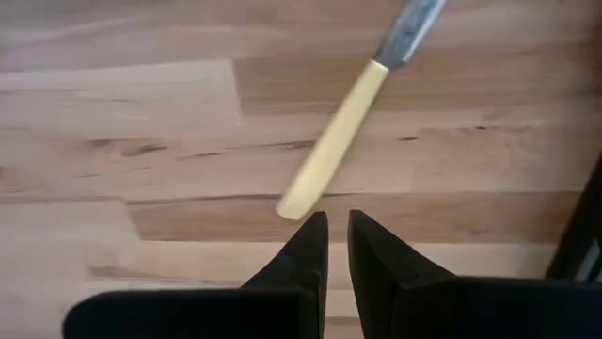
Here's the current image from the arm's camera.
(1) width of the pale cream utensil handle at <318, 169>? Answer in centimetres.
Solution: 1.6 centimeters.
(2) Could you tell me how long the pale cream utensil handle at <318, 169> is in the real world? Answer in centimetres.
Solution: 11.3 centimeters.
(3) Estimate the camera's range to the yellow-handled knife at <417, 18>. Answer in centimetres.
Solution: 14.5 centimeters.
